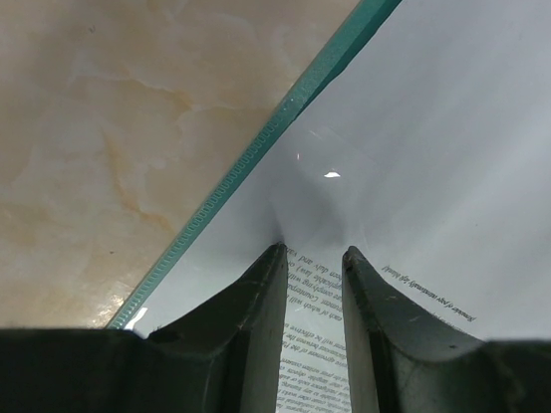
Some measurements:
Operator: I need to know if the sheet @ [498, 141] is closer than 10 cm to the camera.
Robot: No
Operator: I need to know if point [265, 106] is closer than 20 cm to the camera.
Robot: Yes
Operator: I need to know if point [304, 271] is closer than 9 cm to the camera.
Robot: No
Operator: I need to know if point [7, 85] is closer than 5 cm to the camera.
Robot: No
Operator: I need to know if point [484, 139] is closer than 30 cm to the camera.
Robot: Yes
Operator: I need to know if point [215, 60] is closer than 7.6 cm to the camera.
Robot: No
